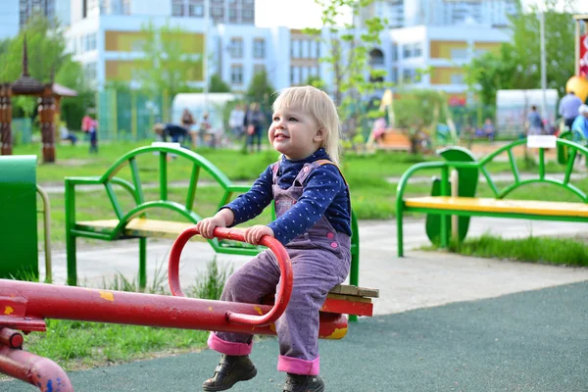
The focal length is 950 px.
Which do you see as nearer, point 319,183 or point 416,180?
point 319,183

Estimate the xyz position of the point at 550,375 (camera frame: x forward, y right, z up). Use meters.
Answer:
(4.00, 1.07, -0.75)

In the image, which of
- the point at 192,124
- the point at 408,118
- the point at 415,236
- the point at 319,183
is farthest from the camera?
the point at 192,124

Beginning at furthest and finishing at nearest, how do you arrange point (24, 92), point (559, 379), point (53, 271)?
1. point (24, 92)
2. point (53, 271)
3. point (559, 379)

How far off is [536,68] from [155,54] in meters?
24.0

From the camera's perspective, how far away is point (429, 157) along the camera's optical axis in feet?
78.8

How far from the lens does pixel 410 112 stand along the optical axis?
26812 mm

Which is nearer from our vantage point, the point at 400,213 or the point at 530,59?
the point at 400,213

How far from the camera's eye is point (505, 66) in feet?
180

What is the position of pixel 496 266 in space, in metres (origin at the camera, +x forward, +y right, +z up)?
(6.97, 1.48, -0.51)

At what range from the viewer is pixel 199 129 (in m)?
35.8

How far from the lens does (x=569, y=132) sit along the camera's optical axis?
10.2 meters

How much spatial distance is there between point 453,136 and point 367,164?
31.7ft

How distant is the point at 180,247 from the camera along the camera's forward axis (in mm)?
3209

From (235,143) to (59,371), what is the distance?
35132mm

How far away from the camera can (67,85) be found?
5616 cm

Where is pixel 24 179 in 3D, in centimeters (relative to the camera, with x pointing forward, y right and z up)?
(523, -147, 9)

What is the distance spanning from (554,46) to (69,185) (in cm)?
3975

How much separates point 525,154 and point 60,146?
66.9ft

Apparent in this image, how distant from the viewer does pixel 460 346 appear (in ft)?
14.9

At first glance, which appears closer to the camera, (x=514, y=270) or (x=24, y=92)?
(x=514, y=270)

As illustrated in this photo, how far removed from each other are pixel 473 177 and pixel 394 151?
1832 centimetres

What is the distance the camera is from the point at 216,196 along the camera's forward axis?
40.0 ft
